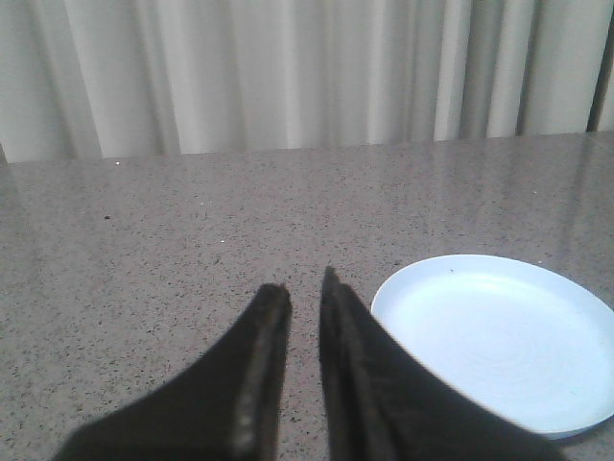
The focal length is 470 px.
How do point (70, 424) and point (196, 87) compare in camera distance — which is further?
point (196, 87)

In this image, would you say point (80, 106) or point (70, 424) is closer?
point (70, 424)

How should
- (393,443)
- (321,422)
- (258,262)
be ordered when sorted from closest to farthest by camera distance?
(393,443) < (321,422) < (258,262)

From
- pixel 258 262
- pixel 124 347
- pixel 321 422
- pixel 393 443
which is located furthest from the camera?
pixel 258 262

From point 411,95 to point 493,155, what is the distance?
158 mm

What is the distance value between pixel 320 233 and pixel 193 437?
0.463 metres

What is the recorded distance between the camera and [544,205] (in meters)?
0.549

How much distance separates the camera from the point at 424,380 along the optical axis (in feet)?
0.247

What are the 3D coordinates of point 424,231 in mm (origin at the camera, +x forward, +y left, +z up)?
(512, -127, -25)

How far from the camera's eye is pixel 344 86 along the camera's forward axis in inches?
28.98

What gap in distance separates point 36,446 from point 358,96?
602 mm

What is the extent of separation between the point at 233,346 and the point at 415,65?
712 millimetres

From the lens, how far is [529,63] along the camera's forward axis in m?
0.735

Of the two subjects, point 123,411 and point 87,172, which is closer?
point 123,411

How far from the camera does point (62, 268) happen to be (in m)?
0.485

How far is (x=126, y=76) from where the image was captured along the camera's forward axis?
709mm

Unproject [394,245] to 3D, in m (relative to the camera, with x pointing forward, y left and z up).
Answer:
(0.490, -0.090, -0.038)

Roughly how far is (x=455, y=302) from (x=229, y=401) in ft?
1.220

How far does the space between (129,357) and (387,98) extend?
1.746 ft

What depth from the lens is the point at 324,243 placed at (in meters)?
0.500

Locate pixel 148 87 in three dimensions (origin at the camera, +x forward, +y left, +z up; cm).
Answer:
(72.9, 24.6, 18.7)

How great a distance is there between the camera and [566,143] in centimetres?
71.4

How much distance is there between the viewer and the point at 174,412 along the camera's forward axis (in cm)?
6.2
